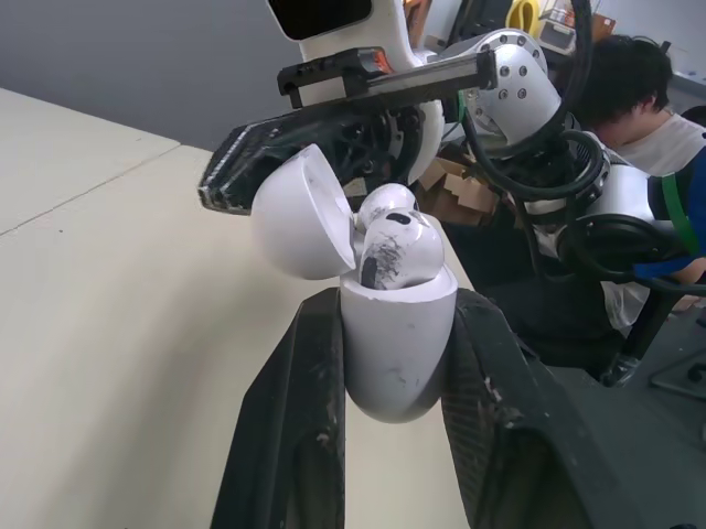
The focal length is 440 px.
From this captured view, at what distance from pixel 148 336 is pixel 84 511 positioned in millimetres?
107

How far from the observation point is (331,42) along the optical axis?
0.170 meters

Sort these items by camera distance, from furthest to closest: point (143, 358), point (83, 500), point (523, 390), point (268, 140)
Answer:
point (143, 358) → point (83, 500) → point (268, 140) → point (523, 390)

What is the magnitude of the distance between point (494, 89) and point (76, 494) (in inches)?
11.18

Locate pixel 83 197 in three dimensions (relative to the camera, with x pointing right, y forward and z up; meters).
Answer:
(-0.238, 0.378, 0.059)

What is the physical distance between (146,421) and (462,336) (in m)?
0.193

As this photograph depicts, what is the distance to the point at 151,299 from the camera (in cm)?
28.8

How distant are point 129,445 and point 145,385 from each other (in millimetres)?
38

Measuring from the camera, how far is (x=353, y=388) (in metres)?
0.080

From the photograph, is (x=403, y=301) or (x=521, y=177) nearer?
(x=403, y=301)

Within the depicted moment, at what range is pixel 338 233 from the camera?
75 mm

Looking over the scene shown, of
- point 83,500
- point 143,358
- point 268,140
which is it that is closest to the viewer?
point 268,140

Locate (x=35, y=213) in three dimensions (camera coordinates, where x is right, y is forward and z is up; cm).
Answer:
(-24.9, 33.6, 4.1)

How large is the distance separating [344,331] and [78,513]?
6.39 inches

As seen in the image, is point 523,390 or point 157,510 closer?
point 523,390

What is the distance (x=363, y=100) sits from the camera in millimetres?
150

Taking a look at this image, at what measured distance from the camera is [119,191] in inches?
16.11

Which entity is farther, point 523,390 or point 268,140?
point 268,140

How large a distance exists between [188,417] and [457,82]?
197 millimetres

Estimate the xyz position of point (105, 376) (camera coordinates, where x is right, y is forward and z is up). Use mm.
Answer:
(-130, 225, -58)

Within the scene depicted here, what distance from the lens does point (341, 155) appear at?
148 millimetres

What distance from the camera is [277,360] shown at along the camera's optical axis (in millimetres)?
69

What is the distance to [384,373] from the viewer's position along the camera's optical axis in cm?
7.5
